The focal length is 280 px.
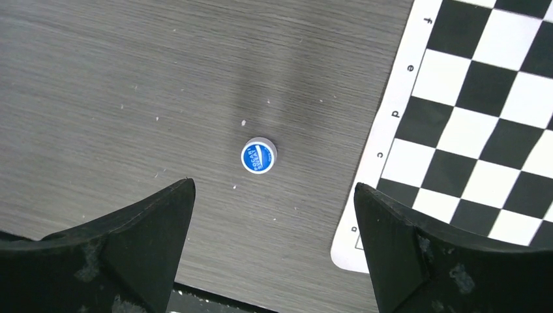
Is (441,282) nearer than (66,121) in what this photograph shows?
Yes

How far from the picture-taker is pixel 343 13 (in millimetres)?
220

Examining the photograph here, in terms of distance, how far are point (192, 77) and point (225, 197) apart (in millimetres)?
114

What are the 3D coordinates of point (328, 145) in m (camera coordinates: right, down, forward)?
(0.045, -0.011, 0.249)

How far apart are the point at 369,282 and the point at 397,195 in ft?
0.319

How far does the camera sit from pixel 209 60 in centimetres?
24.0

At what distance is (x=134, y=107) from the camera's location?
25.8cm

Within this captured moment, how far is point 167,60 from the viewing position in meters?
0.243

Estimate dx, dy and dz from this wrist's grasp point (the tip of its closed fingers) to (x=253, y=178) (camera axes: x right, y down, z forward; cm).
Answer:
(-2.0, 0.3, 11.5)

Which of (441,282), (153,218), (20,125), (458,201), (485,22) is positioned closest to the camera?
(441,282)

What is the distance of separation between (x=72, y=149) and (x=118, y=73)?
0.308 feet

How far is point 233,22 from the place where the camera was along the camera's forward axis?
9.05 inches

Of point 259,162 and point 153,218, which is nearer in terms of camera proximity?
point 153,218

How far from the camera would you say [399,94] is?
0.230m

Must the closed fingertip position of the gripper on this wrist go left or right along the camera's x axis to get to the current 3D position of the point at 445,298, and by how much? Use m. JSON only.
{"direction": "right", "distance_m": 0.044}

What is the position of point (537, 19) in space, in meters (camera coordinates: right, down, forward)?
(0.191, -0.102, 0.207)

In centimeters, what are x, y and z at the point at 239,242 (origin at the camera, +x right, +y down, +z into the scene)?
(-4.0, 8.6, 28.5)

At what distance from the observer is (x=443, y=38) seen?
0.711 ft

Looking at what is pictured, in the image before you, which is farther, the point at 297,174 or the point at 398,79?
the point at 297,174

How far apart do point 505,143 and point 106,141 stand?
0.356 m

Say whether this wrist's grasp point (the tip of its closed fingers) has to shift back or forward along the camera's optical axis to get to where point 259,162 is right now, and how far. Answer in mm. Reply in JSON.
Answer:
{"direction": "forward", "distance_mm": 94}

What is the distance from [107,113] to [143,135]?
39mm

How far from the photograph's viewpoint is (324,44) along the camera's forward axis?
22.8 cm

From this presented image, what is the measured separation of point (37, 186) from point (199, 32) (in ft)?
0.775

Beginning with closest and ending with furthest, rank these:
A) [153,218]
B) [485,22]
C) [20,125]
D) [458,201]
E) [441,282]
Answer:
1. [441,282]
2. [153,218]
3. [485,22]
4. [458,201]
5. [20,125]

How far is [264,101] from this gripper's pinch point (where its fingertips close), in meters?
0.116

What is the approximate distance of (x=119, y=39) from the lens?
243 millimetres
